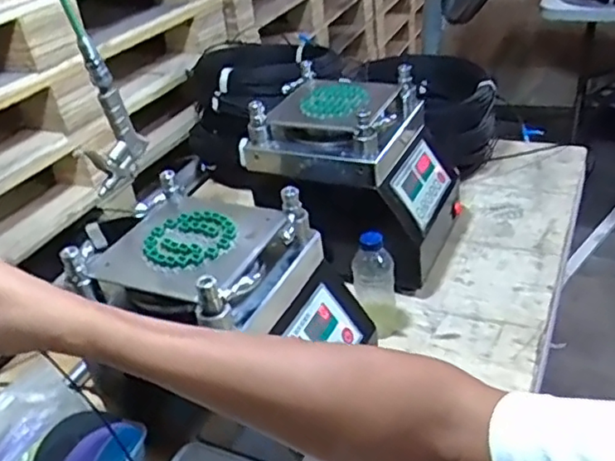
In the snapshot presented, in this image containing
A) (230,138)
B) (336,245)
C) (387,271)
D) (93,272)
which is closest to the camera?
(93,272)

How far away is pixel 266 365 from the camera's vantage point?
1.303 ft

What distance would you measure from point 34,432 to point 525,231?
33.80 inches

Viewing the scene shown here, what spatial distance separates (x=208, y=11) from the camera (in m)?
1.62

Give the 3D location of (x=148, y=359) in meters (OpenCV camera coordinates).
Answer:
(-0.098, 0.080, 0.393)

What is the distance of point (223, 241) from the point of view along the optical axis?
70.8cm

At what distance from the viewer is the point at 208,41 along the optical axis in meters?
1.65

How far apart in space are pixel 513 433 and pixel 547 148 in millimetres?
1177

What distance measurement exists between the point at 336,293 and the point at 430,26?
7.438ft

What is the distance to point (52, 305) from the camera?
395 mm

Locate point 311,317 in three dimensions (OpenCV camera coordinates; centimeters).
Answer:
(0.4, 10.3, 74.9)

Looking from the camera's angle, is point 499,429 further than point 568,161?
No

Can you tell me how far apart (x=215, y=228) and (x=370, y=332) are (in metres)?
0.24

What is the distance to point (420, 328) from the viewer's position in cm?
96.2

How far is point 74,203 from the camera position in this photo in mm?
1266

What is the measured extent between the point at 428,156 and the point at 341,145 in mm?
188

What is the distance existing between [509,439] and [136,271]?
45.9cm

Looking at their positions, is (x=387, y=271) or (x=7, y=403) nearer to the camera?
(x=7, y=403)

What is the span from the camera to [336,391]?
38.8cm

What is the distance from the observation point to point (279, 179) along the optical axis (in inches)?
40.59

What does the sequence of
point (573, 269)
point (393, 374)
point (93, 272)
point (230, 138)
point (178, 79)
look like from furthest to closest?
point (573, 269)
point (178, 79)
point (230, 138)
point (93, 272)
point (393, 374)

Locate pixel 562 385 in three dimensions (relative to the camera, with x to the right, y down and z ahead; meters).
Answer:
(0.748, 0.456, 1.864)

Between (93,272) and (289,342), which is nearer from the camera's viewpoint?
(289,342)
